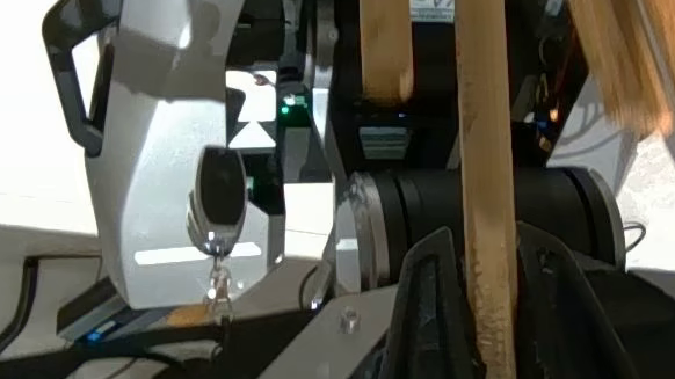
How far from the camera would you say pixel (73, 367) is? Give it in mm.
~362 mm
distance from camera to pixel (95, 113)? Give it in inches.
~27.0 in
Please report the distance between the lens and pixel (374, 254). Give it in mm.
~456 mm
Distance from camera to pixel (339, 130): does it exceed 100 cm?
no
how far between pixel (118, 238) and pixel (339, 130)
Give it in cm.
~23.9 cm
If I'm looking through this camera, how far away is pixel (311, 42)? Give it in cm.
~67.4 cm
